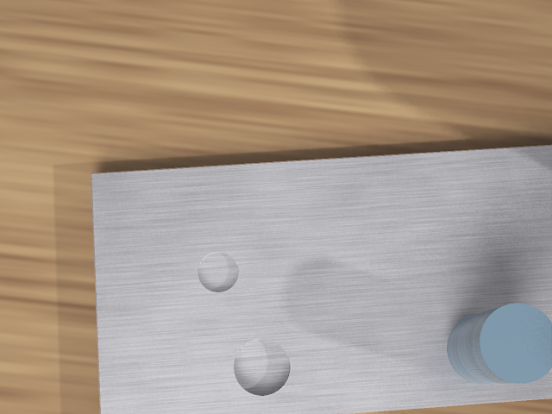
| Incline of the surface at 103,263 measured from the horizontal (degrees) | 0 deg |
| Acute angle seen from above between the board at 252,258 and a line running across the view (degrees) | 4 deg |
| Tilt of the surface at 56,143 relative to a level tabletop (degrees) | 0 deg |
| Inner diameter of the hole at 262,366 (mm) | 21mm |
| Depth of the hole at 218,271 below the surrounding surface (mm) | 3mm |
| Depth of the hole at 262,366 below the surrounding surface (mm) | 7mm |
